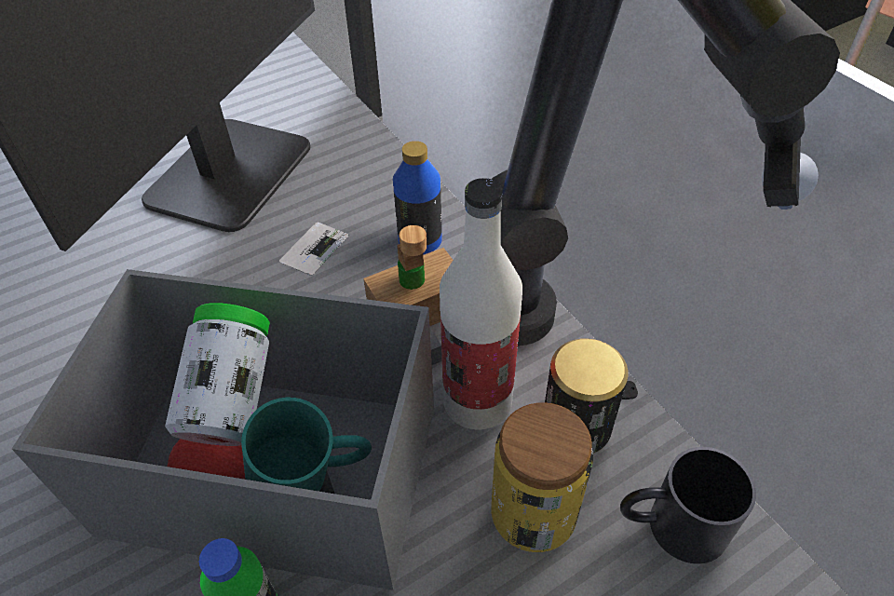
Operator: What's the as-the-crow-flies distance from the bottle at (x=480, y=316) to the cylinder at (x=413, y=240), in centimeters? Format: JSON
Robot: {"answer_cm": 18.6}
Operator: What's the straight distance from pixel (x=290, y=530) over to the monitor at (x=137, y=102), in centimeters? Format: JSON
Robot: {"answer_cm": 54.0}
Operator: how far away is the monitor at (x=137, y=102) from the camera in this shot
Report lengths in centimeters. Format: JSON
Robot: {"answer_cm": 85.0}
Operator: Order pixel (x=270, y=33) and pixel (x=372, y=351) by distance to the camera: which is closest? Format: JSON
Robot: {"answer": "pixel (x=372, y=351)"}
